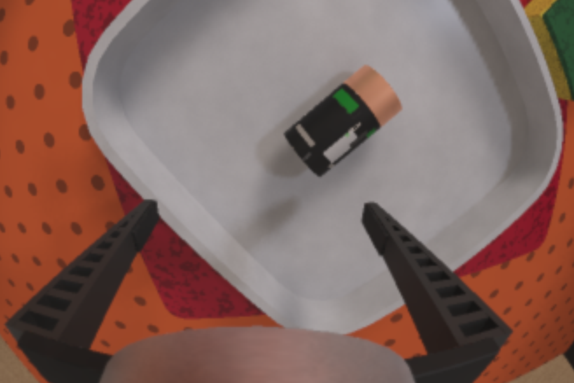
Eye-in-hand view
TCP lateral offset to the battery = right: 4 cm
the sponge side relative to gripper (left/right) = right
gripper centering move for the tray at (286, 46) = right: 1 cm, then up: 8 cm
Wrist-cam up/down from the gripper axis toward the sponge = up
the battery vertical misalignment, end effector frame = up: 4 cm
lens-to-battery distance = 15 cm
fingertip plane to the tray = 6 cm
